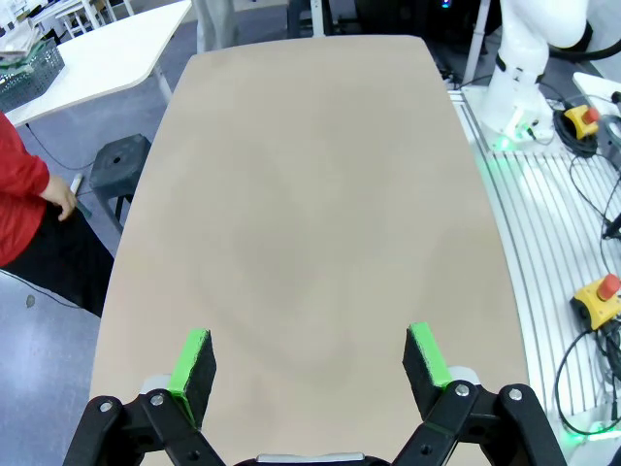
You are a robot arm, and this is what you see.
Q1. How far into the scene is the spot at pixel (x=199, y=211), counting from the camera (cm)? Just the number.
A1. 54.3

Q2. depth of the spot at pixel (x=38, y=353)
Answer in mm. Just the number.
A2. 1338

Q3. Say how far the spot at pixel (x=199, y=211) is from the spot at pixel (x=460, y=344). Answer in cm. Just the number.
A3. 43.0

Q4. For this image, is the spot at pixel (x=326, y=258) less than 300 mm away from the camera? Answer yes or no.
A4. No.

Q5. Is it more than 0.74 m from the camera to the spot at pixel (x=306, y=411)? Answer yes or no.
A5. No.

